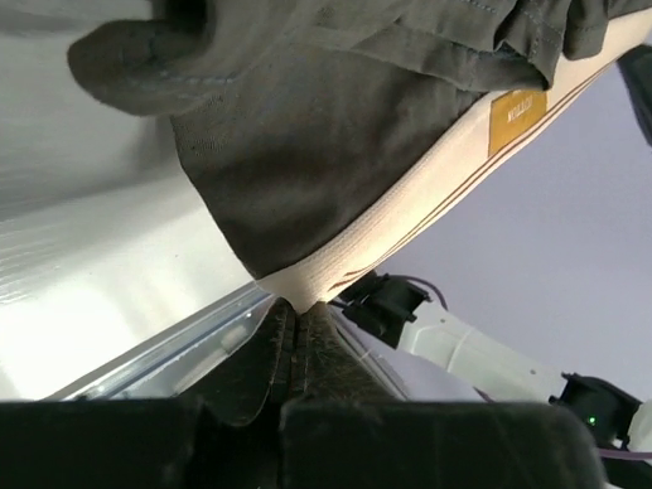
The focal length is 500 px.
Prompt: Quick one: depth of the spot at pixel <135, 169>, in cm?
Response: Somewhere near 11.4 cm.

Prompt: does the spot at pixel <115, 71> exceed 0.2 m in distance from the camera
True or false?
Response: False.

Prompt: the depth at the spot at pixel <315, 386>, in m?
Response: 0.080 m.

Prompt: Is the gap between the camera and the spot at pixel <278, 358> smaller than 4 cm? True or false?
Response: False.

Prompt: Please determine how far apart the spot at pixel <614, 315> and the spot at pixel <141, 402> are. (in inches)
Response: About 36.4 in, straight-line.

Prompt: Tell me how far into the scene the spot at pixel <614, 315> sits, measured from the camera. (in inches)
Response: 31.9 in from the camera.

